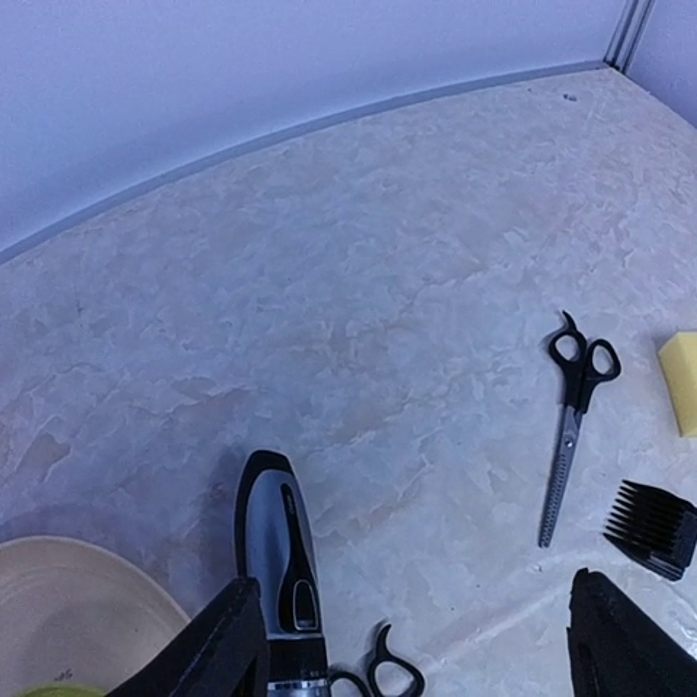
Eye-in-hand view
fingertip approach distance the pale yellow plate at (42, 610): 0.061 metres
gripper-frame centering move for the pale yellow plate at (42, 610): Left: 0.205 metres and down: 0.134 metres
